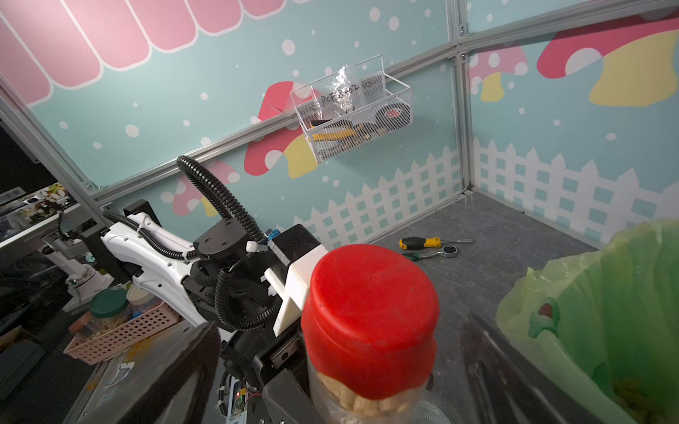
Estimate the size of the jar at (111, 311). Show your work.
Real size: about 10.7 cm
Edge pixels: (102, 290), (117, 326)
Apparent size = sqrt((117 - 102)^2 + (326 - 290)^2) = 39 px
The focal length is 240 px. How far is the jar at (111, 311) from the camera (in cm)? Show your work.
Distance = focal length * real size / apparent size = 240 * 10.7 / 39 = 65.8 cm
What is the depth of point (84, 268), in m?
0.97
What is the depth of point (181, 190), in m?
0.63
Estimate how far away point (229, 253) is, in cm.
22.1
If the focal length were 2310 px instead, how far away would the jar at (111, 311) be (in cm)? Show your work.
Distance = focal length * real size / apparent size = 2310 * 10.7 / 39 = 633.8 cm
